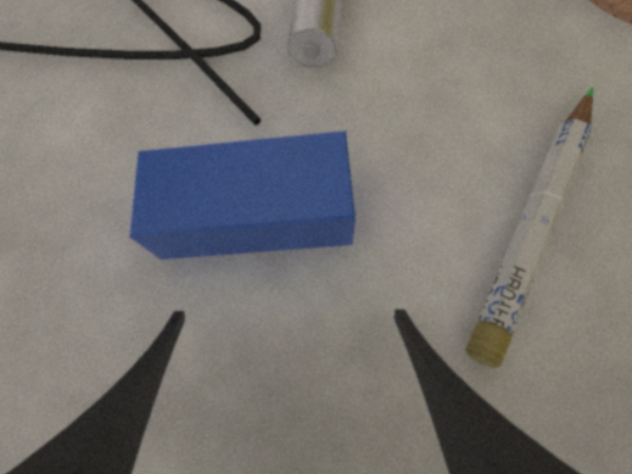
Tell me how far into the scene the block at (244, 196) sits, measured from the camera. I'd estimate 0.13 meters.
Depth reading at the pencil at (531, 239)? It's 0.13 meters away.
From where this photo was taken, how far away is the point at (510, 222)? Maybe 0.15 meters.
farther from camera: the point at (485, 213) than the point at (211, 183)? yes
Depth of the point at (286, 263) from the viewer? Somewhere near 0.15 meters.
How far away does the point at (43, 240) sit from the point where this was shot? That's 0.15 meters.
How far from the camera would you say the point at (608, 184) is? Looks like 0.15 meters.
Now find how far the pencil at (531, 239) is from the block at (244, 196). Roughly 0.09 meters.
